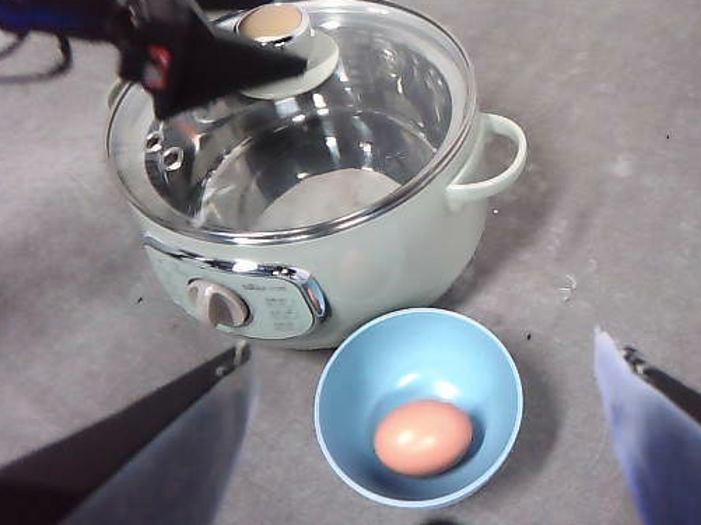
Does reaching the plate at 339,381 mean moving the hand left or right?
left
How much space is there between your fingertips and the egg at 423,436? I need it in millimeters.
250
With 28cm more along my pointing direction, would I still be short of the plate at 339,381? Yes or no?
No
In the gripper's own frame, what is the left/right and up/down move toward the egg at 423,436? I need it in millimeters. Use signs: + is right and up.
-4, -168
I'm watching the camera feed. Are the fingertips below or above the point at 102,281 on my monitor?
Below
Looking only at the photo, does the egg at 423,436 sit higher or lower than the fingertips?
Lower
